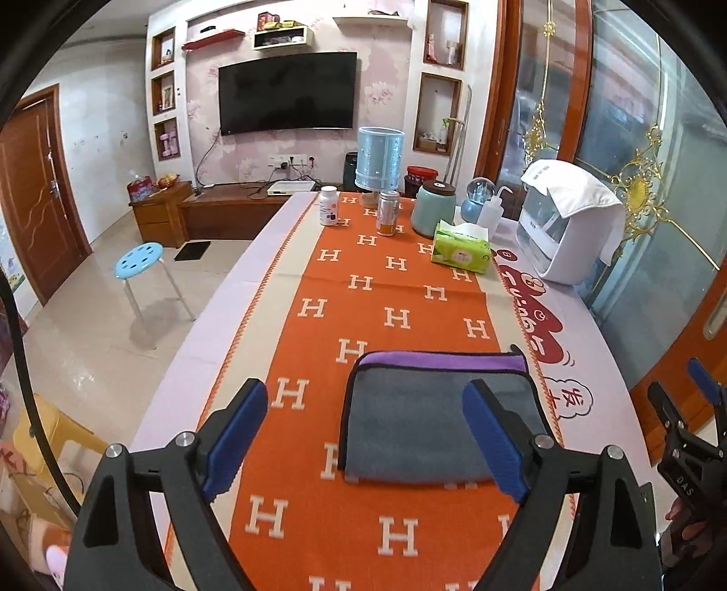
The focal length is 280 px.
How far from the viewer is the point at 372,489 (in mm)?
277

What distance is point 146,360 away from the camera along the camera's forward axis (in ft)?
3.939

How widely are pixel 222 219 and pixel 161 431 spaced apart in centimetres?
209.7

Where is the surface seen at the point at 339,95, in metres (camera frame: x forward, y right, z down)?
(1.597, -0.164, -1.547)

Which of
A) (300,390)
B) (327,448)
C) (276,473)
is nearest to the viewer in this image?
(276,473)

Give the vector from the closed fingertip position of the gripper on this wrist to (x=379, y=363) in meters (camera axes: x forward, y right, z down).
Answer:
(0.273, 0.026, 0.045)

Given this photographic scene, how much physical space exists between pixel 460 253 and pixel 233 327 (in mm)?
492

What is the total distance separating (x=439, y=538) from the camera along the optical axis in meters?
0.229

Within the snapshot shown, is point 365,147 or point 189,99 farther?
point 189,99

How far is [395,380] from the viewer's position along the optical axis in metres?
0.383

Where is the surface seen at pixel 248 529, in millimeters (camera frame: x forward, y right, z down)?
(222, -128, 250)

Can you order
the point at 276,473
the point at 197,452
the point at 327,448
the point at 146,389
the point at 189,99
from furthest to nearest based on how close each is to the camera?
the point at 189,99, the point at 146,389, the point at 327,448, the point at 276,473, the point at 197,452

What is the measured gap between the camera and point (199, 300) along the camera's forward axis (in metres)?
1.574

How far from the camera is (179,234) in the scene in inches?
78.24

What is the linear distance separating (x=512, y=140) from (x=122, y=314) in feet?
8.688

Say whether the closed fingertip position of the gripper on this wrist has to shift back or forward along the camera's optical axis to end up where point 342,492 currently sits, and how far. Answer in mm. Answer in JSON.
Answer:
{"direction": "forward", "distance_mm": 142}

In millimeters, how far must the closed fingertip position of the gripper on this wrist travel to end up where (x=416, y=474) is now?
224

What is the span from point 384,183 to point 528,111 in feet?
3.003

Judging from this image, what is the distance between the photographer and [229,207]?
191.6cm

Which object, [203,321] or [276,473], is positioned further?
[203,321]

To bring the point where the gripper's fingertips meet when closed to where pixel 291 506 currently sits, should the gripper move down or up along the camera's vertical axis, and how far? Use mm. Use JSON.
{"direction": "down", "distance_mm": 190}

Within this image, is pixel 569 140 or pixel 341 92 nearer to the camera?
pixel 569 140

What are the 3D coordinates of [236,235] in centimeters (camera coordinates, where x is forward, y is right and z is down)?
(208.2, -102.4, -59.4)

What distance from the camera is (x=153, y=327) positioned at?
1370 mm

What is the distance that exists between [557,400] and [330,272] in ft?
1.656

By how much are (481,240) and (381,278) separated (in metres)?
0.260

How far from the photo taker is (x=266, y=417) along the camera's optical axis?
33.7 cm
